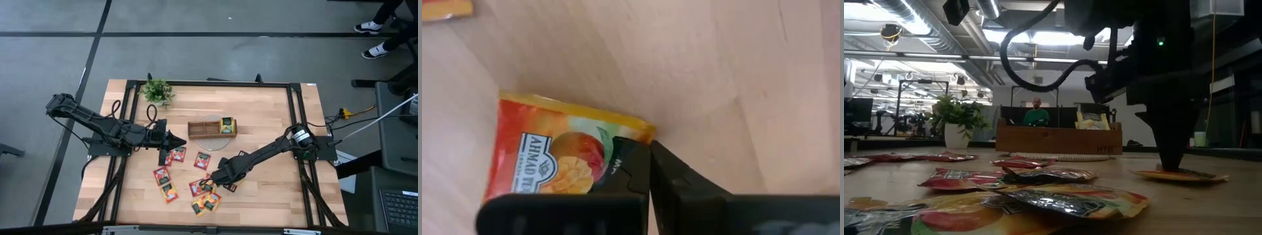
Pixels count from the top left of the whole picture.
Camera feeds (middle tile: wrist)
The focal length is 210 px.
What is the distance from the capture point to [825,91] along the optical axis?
118 mm

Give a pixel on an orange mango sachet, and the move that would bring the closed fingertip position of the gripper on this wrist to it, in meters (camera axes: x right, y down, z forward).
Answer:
(552,163), offset (-0.045, 0.002, -0.014)

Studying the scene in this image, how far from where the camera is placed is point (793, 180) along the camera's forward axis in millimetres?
142

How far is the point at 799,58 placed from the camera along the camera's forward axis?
10.7 cm

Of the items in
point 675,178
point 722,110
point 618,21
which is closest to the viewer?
point 675,178

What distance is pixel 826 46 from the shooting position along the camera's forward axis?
10.7 centimetres

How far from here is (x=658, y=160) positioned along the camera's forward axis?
0.269 ft

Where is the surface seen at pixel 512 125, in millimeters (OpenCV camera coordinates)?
(-49, 4, 89)

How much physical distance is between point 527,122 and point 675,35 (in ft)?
0.243

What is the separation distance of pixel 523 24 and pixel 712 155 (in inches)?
4.51

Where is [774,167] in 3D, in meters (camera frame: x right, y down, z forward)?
(0.093, 0.033, 0.135)

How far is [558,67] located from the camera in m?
0.091

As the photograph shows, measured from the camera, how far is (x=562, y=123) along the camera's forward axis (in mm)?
92

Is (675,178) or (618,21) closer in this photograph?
(675,178)

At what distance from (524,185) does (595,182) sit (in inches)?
1.24

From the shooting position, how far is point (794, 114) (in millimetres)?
121

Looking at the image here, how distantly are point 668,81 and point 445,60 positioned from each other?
92 mm

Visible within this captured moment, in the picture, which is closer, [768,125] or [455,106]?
[455,106]
